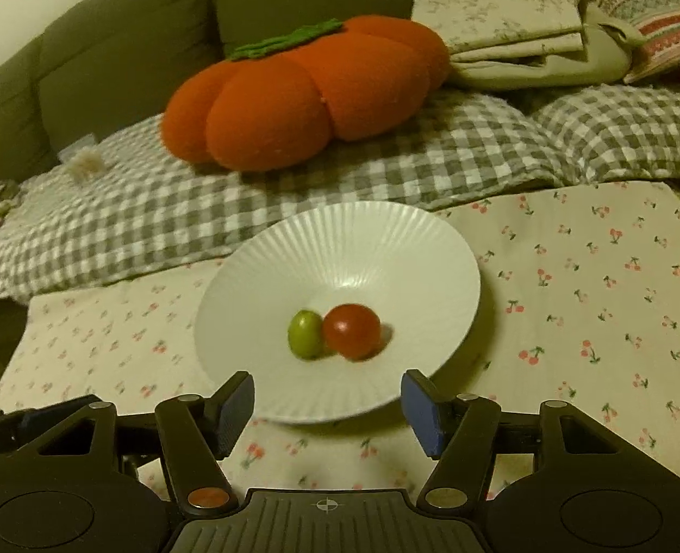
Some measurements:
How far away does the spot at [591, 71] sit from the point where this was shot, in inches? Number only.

15.9

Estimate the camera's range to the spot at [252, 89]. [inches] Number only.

14.4

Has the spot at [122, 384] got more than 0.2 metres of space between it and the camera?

Yes

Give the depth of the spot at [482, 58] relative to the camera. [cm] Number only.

47.3

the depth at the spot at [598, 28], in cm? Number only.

37.7

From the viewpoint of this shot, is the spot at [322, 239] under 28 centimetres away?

No

